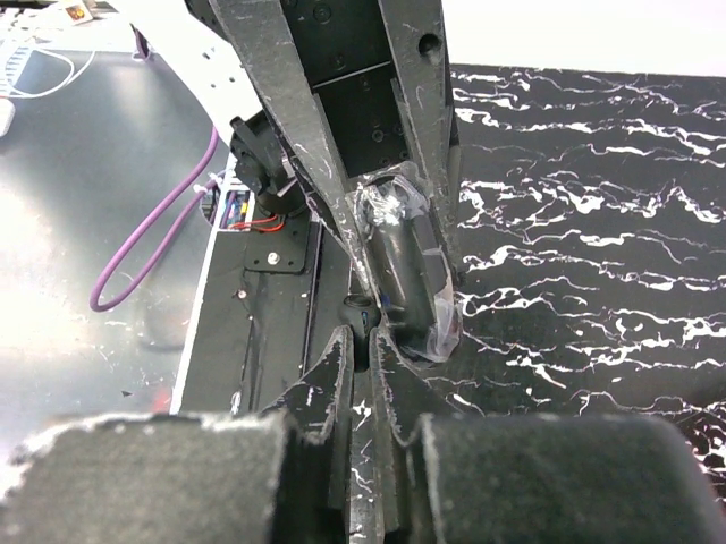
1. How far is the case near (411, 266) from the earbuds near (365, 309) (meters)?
Approx. 0.021 m
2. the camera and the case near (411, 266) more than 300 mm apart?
No
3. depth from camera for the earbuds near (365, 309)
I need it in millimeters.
Approx. 147 mm
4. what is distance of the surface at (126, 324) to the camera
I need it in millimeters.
Approx. 488 mm
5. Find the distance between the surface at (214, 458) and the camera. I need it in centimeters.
Approx. 3.2 cm
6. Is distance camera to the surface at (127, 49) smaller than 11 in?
No
